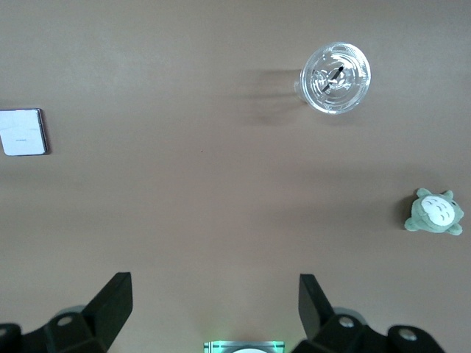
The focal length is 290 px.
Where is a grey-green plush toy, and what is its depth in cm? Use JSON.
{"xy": [437, 213], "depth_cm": 54.2}
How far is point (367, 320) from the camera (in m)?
0.684
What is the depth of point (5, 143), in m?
0.534
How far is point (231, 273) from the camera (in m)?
0.641
